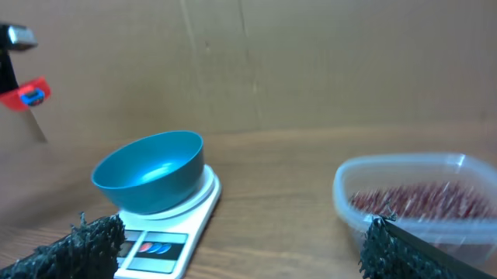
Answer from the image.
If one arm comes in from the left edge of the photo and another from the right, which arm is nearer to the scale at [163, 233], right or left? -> left
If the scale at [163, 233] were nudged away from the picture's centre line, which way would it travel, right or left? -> left
